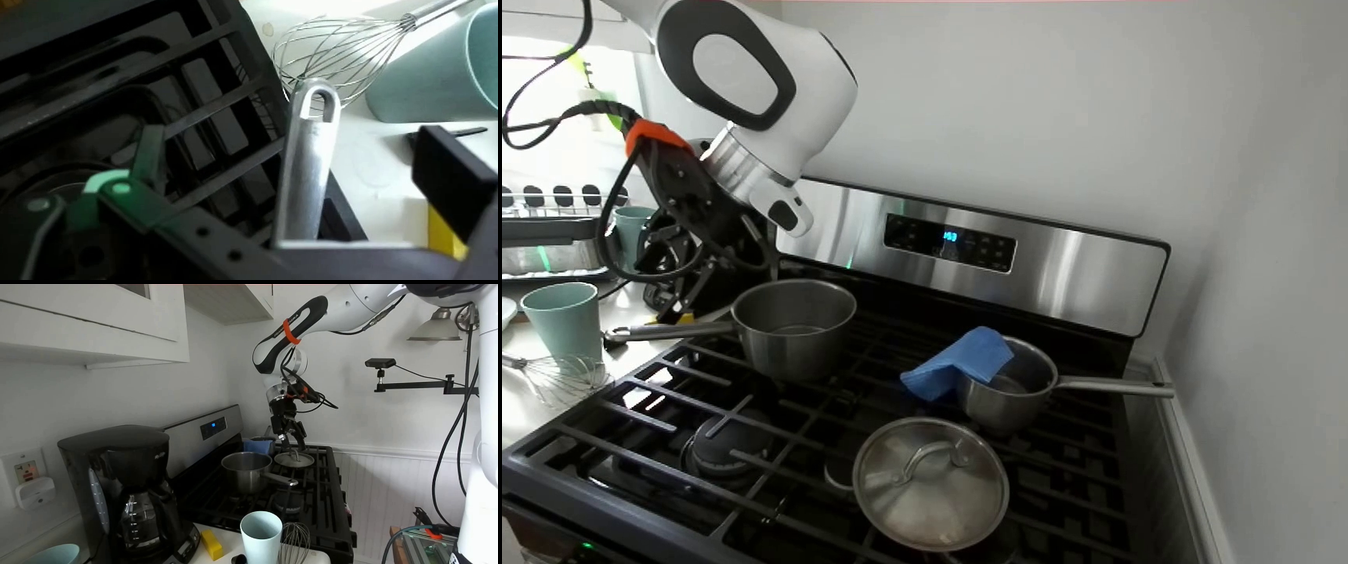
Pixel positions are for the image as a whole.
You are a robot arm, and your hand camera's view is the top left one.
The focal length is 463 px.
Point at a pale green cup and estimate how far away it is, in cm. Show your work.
Position in the image: (440, 68)
Endpoints: (458, 20), (461, 121)
Span in the image = √((461 − 458)² + (121 − 20)²) = 101 px
Physical span ≈ 7.6 cm
Distance from the camera = focal length × physical span / span in the image = 463 × 7.6 / 101 = 34.8 cm
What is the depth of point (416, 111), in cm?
38.7
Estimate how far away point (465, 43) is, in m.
0.322
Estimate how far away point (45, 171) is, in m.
0.349
